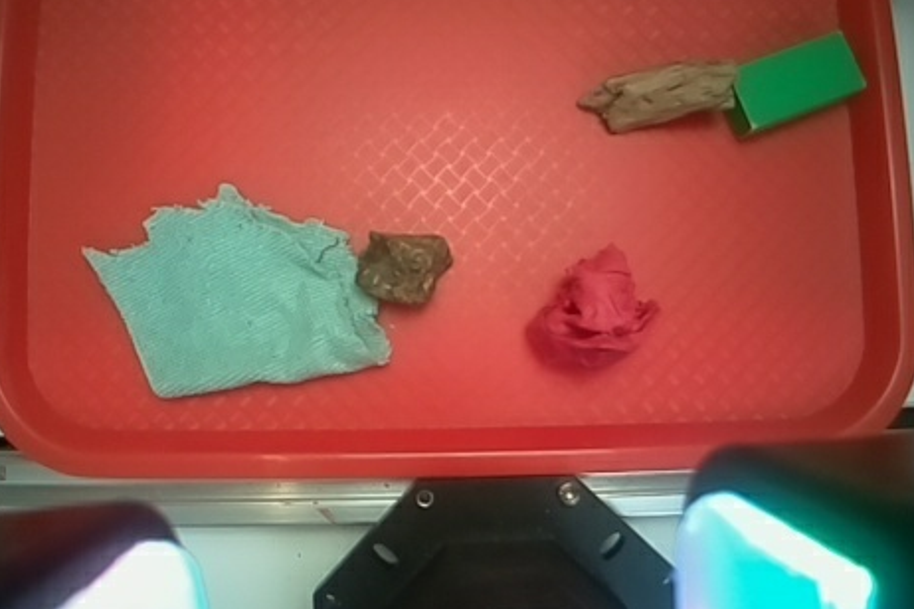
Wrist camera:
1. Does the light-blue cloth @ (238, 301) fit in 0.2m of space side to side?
Yep.
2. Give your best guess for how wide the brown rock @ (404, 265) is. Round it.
3cm.
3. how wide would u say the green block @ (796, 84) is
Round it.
3cm.
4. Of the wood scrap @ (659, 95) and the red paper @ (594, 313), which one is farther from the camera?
The wood scrap.
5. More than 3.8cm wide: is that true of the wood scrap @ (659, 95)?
Nope.
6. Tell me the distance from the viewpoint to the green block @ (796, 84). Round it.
28cm.
